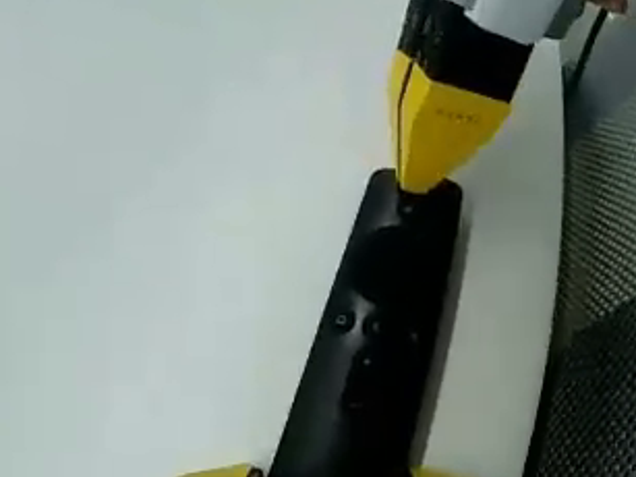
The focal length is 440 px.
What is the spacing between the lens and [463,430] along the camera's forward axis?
12.7 centimetres

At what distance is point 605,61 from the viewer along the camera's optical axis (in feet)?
0.67

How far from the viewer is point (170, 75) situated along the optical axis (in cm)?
24.1

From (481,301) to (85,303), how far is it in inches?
6.17

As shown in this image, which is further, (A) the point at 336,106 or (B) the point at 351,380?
(A) the point at 336,106

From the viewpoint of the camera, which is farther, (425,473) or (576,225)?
(576,225)

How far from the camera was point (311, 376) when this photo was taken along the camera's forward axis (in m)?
0.12

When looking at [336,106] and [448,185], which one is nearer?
[448,185]

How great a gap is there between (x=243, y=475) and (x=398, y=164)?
11.2 cm

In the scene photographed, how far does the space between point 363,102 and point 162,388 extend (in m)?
0.16

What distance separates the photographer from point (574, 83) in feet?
0.73

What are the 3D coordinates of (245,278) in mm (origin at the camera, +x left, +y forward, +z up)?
(28, 165, -15)

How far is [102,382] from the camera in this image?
143 millimetres

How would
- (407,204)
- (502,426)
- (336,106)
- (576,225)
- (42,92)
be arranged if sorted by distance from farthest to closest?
(42,92), (336,106), (576,225), (407,204), (502,426)

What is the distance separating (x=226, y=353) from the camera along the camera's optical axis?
14.9 cm

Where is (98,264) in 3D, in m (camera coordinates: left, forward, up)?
(0.095, 0.172, -0.011)

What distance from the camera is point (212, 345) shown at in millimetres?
150

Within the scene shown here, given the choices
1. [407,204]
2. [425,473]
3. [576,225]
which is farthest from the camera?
[576,225]

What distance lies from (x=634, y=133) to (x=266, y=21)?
0.773 feet

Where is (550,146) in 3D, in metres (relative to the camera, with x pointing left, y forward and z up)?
(-0.116, 0.194, 0.047)

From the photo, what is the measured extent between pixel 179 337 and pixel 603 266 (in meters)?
0.17

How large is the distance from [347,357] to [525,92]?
18.7cm

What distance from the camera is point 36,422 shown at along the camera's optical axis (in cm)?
13.4
